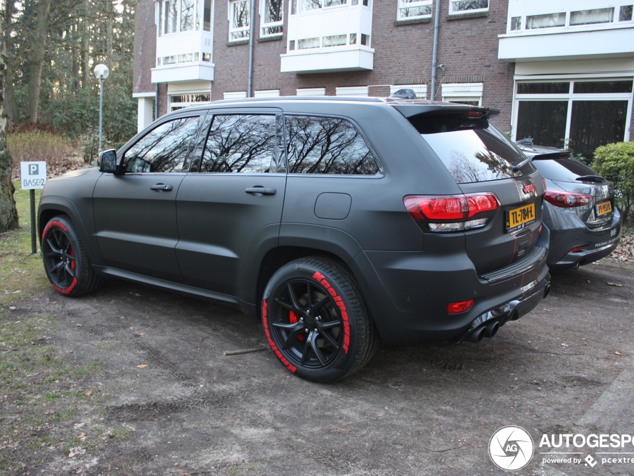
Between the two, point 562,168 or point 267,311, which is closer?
point 267,311

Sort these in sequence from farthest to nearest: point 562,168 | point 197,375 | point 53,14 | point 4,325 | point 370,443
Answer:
point 53,14 → point 562,168 → point 4,325 → point 197,375 → point 370,443

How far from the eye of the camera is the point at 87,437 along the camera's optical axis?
2.97 m

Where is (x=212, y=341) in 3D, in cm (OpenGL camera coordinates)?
(-82, -81, -443)

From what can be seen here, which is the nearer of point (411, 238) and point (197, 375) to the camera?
point (411, 238)

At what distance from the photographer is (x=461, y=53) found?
16.3 metres

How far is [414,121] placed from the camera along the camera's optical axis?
11.6 ft

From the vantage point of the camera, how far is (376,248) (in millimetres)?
3301

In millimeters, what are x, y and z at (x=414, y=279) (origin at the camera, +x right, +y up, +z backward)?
(548, -237, -3223)

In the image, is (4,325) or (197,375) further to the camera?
(4,325)

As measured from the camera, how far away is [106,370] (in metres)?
3.83

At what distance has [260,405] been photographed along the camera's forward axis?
3.39 metres

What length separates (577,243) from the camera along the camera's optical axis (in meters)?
5.60

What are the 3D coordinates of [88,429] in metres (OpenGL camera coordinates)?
(-1.24, -1.04, -3.05)

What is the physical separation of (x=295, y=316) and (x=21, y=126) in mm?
23048

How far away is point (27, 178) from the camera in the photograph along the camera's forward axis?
22.9 feet

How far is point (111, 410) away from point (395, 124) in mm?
2378

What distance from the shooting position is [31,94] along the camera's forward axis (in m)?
29.1

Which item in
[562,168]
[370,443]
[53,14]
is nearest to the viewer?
[370,443]

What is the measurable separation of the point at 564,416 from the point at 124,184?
3744 millimetres

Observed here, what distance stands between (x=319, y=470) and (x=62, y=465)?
1.24 m

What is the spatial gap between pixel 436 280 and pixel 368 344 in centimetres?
62

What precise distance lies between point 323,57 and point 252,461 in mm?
17706
